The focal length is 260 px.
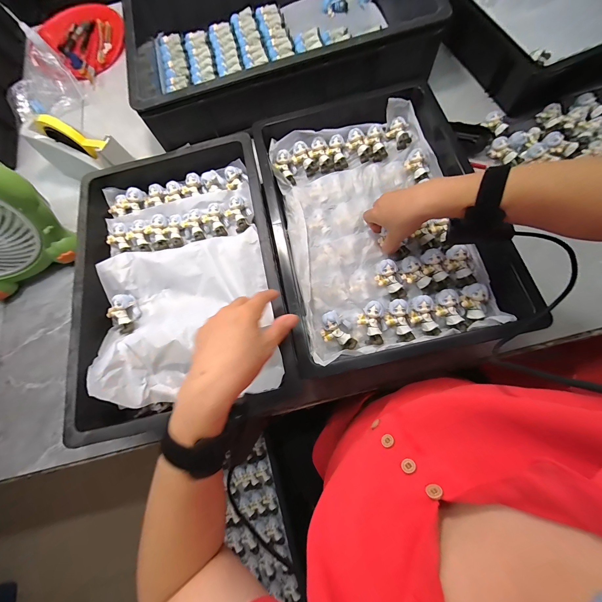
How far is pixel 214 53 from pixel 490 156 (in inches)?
24.80

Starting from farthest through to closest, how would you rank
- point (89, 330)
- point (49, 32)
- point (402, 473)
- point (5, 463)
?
1. point (49, 32)
2. point (5, 463)
3. point (89, 330)
4. point (402, 473)

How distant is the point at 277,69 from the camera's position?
47.5 cm

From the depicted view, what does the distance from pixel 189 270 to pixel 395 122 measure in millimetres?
452

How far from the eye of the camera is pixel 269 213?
1.325ft

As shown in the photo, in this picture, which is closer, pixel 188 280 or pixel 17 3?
pixel 188 280

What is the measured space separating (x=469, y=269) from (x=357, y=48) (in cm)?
43.0

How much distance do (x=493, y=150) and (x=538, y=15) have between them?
1.214 ft

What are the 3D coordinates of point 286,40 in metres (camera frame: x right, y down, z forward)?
(-0.032, -0.577, 0.582)

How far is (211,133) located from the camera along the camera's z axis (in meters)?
0.531

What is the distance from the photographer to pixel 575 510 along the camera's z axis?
144 millimetres

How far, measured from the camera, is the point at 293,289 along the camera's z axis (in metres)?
0.362

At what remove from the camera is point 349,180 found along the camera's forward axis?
0.478 metres

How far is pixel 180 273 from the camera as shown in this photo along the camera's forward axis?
16.65 inches

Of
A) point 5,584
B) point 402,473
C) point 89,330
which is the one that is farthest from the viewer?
point 5,584

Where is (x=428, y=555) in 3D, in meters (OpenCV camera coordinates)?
(0.084, 0.167, 0.172)

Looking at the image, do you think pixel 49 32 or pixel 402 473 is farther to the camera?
pixel 49 32

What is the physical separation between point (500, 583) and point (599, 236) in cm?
29.5

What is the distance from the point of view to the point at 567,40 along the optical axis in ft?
1.735

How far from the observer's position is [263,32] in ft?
1.964

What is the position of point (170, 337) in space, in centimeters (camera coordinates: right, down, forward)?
(-18.7, 5.3, 37.8)

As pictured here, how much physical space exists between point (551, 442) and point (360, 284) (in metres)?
0.290

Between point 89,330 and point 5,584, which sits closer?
point 89,330
